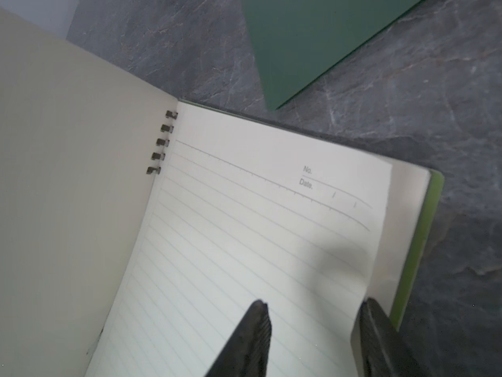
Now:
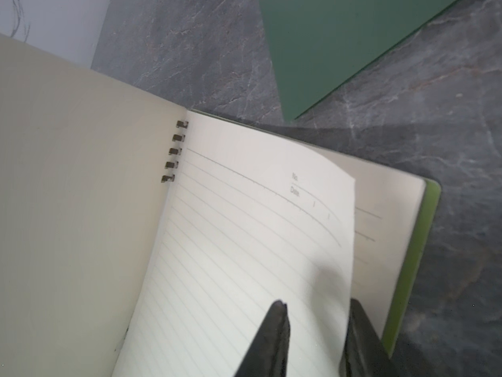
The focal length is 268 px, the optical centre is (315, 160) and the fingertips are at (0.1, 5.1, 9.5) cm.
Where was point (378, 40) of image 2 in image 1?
[354, 35]
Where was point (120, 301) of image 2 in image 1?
[98, 299]
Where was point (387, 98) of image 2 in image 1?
[363, 86]
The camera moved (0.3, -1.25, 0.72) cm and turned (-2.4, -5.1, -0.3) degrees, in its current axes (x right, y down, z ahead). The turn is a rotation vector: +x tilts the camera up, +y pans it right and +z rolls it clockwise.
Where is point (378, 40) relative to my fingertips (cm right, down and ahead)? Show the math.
Same point in image 1: (354, 35)
Lens distortion: small
Corrected for the turn = (354, 35) rotated by (2.4, 5.1, 0.3) degrees = (381, 19)
Disparity in y = 19 - 40 = -21 px
Pixels from centre = 19 - 160 = -141 px
Depth = (focal length * move down - pixels from centre * move ahead) / disparity = (268 * (-1.25) - (-141) * 0.72) / (-21) = (-335 - (-101.52)) / (-21) = -233.48 / (-21) = 11.1 cm
Right of the camera ~ 2.6 cm
Down from the camera ~ -4.6 cm
From the fingertips = (right, down, depth) - fingertips = (2.6, -4.6, 11.1) - (0.1, 5.1, 9.5) = (2.5, -9.7, 1.6) cm
Is that point where the fingertips would close? no
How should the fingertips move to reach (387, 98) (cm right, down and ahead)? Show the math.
Same point in image 1: (363, 86)
Lens distortion: small
Corrected for the turn = (363, 86) rotated by (2.4, 5.1, 0.3) degrees = (389, 72)
Disparity in y = 72 - 98 = -26 px
Pixels from centre = 72 - 160 = -88 px
Depth = (focal length * move down - pixels from centre * move ahead) / disparity = (268 * (-1.25) - (-88) * 0.72) / (-26) = (-335 - (-63.36)) / (-26) = -271.64 / (-26) = 10.4 cm
Right of the camera = (x - centre x) * depth / focal length = (387 - 315) * 10.4 / 268 = 2.8 cm
Down from the camera = (y - centre y) * depth / focal length = (98 - 160) * 10.4 / 268 = -2.4 cm
From the fingertips = (right, down, depth) - fingertips = (2.8, -2.4, 10.4) - (0.1, 5.1, 9.5) = (2.7, -7.5, 0.9) cm
Is that point where the fingertips would close? no
